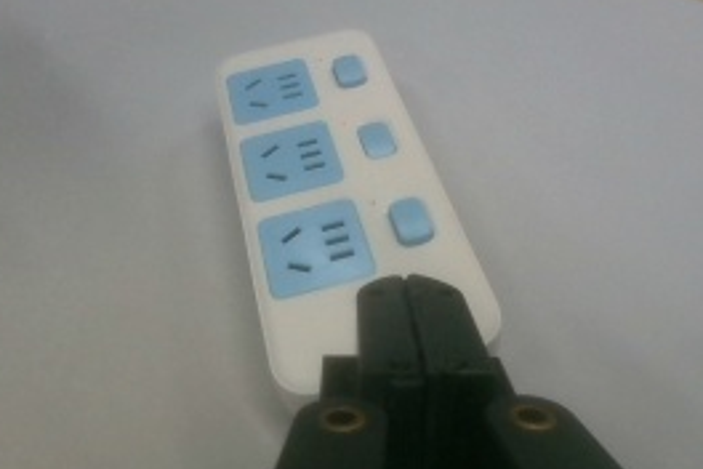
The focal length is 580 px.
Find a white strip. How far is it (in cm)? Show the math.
Location: (323, 193)
Edges: (247, 233), (438, 177)
Size in the image = √((438 - 247)² + (233 - 177)²) = 199 px
True size ≈ 7.0 cm
Distance from the camera = focal length · true size / size in the image = 580 · 7.0 / 199 = 20.4 cm
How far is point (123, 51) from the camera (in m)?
0.301
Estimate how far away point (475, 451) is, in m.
0.078
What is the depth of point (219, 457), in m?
0.185
